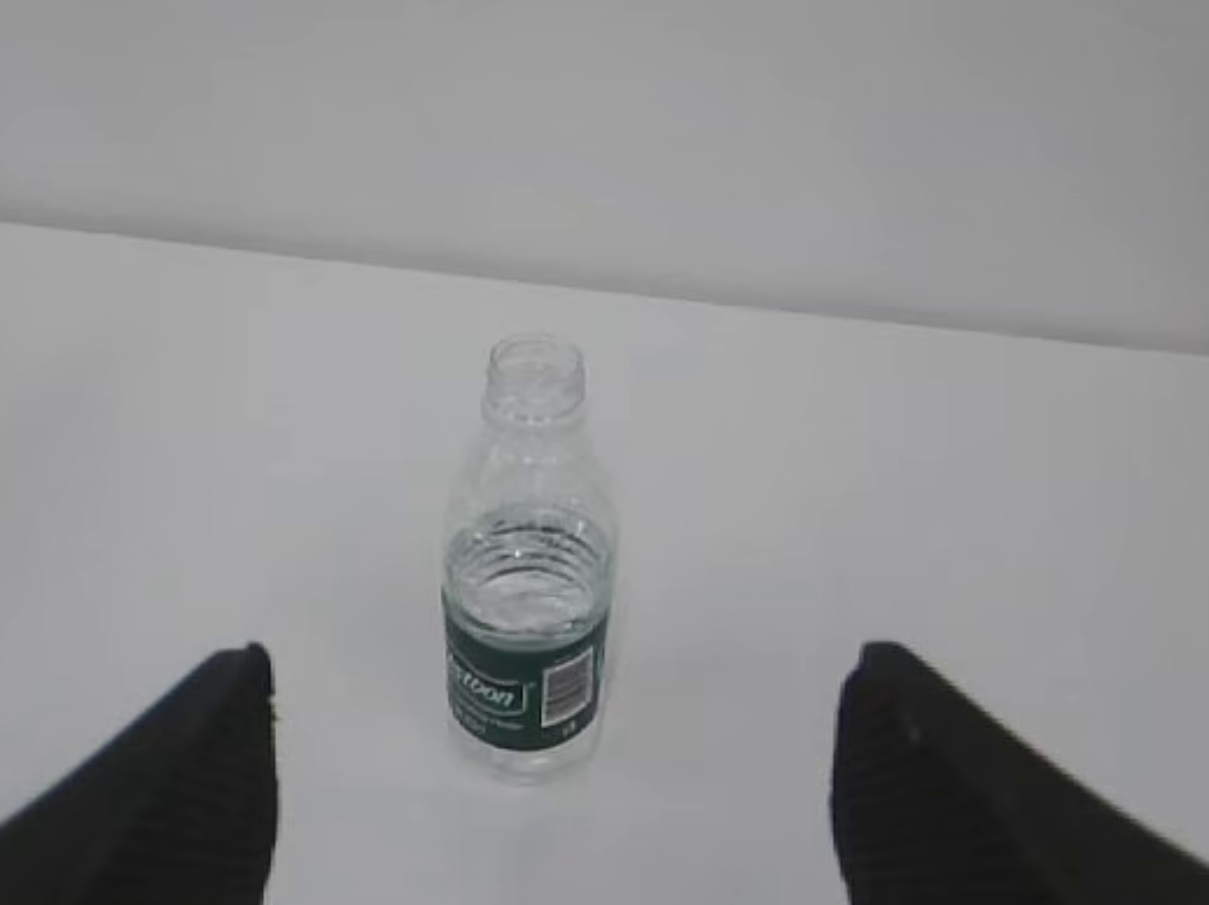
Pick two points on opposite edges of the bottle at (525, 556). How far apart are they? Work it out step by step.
Actual span: about 5.6 cm
Opposite edges: (443, 550), (613, 564)
Apparent span = sqrt((613 - 443)^2 + (564 - 550)^2) = 171 px
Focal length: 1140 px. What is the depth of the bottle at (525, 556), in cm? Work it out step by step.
Distance = focal length * actual span / apparent span = 1140 * 5.6 / 171 = 37.3 cm
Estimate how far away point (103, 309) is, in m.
0.66
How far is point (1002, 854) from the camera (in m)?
0.08
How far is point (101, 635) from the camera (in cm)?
47.4
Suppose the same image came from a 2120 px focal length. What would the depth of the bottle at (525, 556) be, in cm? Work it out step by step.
Distance = focal length * actual span / apparent span = 2120 * 5.6 / 171 = 69.4 cm
